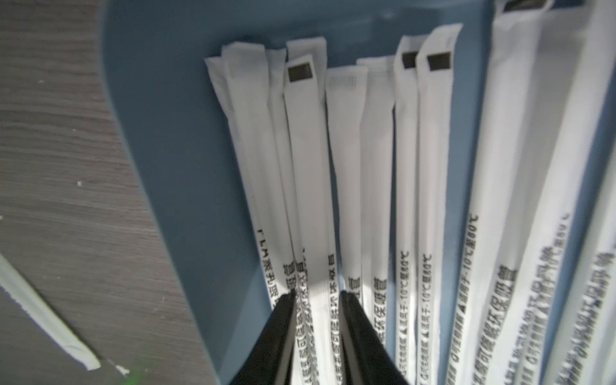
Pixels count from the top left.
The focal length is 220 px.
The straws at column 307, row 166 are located 2 inches from the end effector's fingertips.
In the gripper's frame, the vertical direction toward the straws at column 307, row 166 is up.
